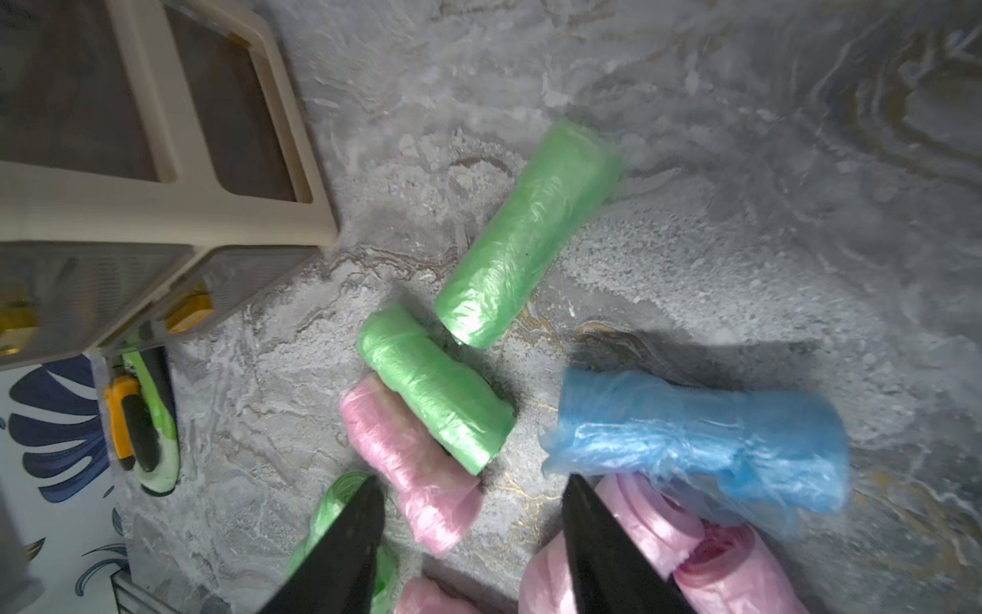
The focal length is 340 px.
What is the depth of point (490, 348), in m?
0.203
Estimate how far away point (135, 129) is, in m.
0.151
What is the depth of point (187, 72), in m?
0.175
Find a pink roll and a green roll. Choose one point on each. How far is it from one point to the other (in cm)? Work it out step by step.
Pink roll: pixel (408, 467), depth: about 20.0 cm
Green roll: pixel (430, 403), depth: about 18.7 cm
Offset in the image plane: about 4.1 cm
Depth offset = 20.0 - 18.7 = 1.3 cm
Distance = sqrt(offset in the image plane^2 + depth offset^2) = sqrt(4.1^2 + 1.3^2) = 4.3 cm
